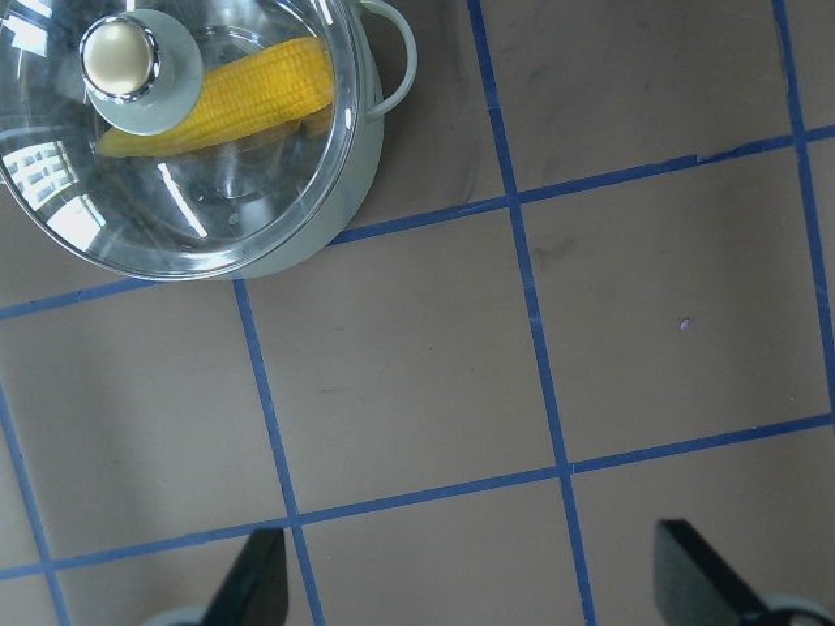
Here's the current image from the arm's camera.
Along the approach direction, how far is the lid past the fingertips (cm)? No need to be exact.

17 centimetres

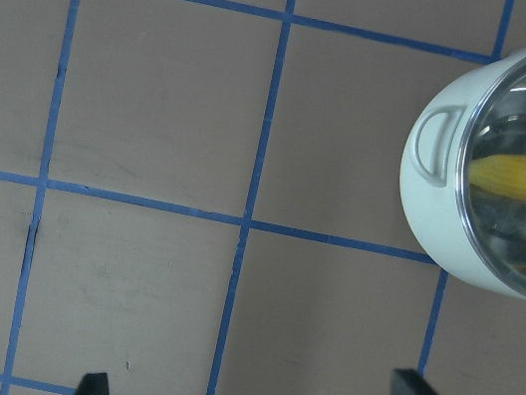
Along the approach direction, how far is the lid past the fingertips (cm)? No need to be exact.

32 centimetres

